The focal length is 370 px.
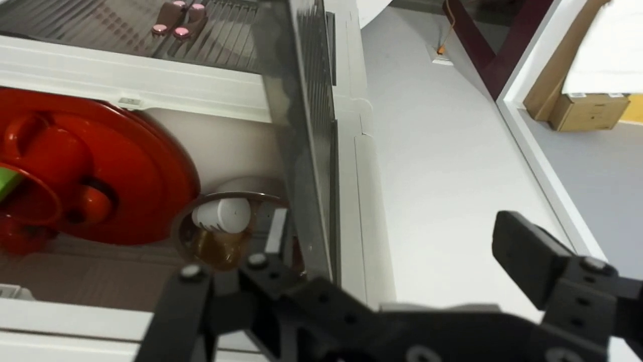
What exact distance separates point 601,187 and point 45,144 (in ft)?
3.581

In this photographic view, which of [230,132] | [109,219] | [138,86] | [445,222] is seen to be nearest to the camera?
[138,86]

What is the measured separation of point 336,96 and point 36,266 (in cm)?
46.1

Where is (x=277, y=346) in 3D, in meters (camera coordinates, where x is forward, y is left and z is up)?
(0.106, 0.013, -0.047)

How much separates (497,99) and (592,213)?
42.2cm

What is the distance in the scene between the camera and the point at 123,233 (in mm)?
504

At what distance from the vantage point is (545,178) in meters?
0.887

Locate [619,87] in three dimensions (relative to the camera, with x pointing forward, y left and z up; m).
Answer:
(0.957, -0.772, 0.245)

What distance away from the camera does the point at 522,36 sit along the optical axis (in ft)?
3.278

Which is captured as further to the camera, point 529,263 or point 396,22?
point 396,22

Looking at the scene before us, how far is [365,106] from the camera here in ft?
1.256

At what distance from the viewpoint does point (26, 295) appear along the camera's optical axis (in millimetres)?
209

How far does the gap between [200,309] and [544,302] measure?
0.113 m

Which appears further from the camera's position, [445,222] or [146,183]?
[445,222]

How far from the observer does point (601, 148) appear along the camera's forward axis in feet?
3.289

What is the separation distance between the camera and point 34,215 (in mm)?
400

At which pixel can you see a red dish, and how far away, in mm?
[150, 171], 434 mm

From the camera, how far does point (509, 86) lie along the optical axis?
3.447ft
